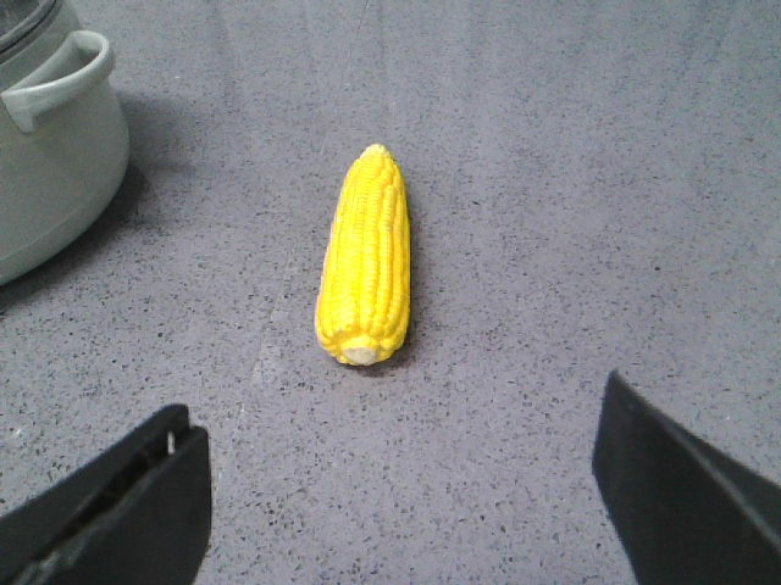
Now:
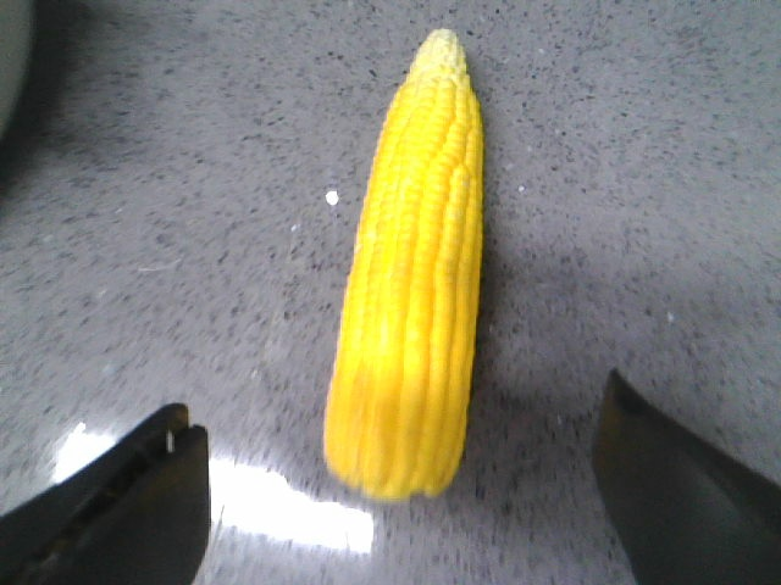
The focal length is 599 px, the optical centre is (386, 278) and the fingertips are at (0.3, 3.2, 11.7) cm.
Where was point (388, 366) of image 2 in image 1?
[354, 265]
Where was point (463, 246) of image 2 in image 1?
[395, 217]
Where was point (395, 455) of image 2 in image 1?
[362, 308]
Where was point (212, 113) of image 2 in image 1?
[237, 204]
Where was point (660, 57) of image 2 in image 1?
[509, 161]
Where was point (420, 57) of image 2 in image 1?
[363, 153]
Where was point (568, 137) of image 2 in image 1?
[460, 199]
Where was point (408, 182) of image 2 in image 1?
[359, 191]
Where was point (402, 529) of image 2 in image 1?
[374, 403]
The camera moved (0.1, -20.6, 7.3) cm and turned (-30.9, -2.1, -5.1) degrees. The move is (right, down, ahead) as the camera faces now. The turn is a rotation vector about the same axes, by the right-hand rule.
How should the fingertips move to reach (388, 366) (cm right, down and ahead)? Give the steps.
Same point in image 1: (354, 265)
Lens distortion: small
With the camera's turn undone = (354, 265) rotated by (30.9, 2.1, 5.1) degrees = (391, -100)
Disparity in y = -100 − 366 = -466 px
Pixels from centre = -100 − 278 = -378 px
Depth = (focal length × move down − pixels from centre × move ahead) ÷ disparity = (599 × (-20.6) − (-378) × 7.3) ÷ (-466) = (-12339.4 − (-2759.4)) ÷ (-466) = -9580 ÷ (-466) = 20.6 cm
Right of the camera = (x − centre x) × depth ÷ focal length = (388 − 386) × 20.6 ÷ 599 = 0.1 cm
Down from the camera = (y − centre y) × depth ÷ focal length = (366 − 278) × 20.6 ÷ 599 = 3.0 cm
From the fingertips = (right, down, depth) − fingertips = (0.1, 3.0, 20.6) − (0.3, 3.2, 11.7) = (-0.2, -0.2, 8.9) cm
Between the fingers? no
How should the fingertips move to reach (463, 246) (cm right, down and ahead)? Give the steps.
Same point in image 1: (395, 217)
Lens distortion: small
With the camera's turn undone = (395, 217) rotated by (30.9, 2.1, 5.1) degrees = (446, -166)
Disparity in y = -166 − 246 = -412 px
Pixels from centre = -166 − 278 = -444 px
Depth = (focal length × move down − pixels from centre × move ahead) ÷ disparity = (599 × (-20.6) − (-444) × 7.3) ÷ (-412) = (-12339.4 − (-3241.2)) ÷ (-412) = -9098.2 ÷ (-412) = 22.1 cm
Right of the camera = (x − centre x) × depth ÷ focal length = (463 − 386) × 22.1 ÷ 599 = 2.8 cm
Down from the camera = (y − centre y) × depth ÷ focal length = (246 − 278) × 22.1 ÷ 599 = -1.2 cm
From the fingertips = (right, down, depth) − fingertips = (2.8, -1.2, 22.1) − (0.3, 3.2, 11.7) = (2.5, -4.4, 10.4) cm
Between the fingers? no
